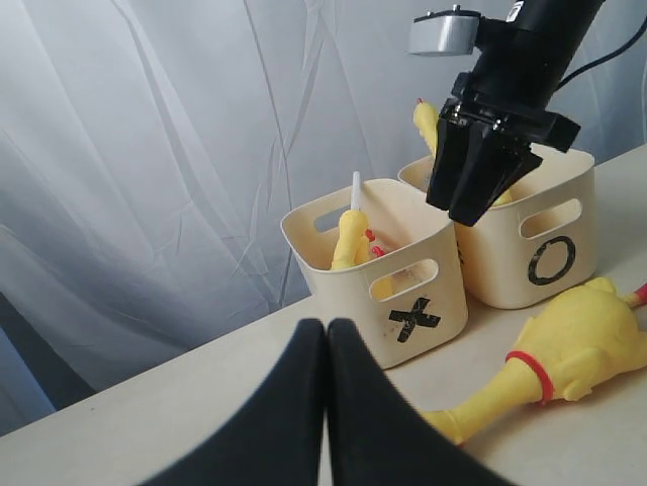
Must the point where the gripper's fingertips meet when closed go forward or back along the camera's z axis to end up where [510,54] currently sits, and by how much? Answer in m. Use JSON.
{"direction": "forward", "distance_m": 0.227}

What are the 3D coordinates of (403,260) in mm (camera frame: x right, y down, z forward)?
(84, 42, 516)

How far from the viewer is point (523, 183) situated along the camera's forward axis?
0.728m

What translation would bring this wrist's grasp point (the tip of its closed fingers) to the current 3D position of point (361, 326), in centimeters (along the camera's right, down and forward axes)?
(4.1, 8.3, 42.1)

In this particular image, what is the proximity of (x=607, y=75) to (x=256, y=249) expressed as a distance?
748mm

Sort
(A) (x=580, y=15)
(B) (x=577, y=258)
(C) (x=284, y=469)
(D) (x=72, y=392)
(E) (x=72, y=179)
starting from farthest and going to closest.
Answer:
(D) (x=72, y=392) > (E) (x=72, y=179) > (B) (x=577, y=258) > (A) (x=580, y=15) > (C) (x=284, y=469)

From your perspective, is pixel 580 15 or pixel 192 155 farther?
pixel 192 155

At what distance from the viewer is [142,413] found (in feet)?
2.089

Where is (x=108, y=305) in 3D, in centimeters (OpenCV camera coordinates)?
(-39.2, 15.5, 91.8)

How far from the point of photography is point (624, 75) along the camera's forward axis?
975 mm

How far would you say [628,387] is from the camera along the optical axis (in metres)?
0.458

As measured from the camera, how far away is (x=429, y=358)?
1.864ft

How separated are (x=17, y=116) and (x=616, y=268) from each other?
0.839 m

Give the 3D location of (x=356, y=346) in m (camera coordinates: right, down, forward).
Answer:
(0.007, 0.025, 0.100)

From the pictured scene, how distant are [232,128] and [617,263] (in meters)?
0.580

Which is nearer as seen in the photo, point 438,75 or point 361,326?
point 361,326

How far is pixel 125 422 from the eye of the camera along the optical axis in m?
0.630

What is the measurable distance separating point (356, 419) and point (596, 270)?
64.4 centimetres

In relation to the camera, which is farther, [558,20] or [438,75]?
[438,75]

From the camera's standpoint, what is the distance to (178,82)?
763 millimetres

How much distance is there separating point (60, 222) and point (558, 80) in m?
0.753

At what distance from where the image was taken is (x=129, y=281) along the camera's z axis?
2.892 feet

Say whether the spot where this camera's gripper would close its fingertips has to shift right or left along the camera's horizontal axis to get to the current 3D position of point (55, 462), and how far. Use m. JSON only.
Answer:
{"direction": "left", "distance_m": 0.322}

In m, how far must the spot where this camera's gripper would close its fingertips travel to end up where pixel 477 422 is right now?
0.364

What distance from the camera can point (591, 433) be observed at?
42.7cm

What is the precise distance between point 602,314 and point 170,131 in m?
0.634

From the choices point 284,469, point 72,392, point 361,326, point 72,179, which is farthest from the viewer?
point 72,392
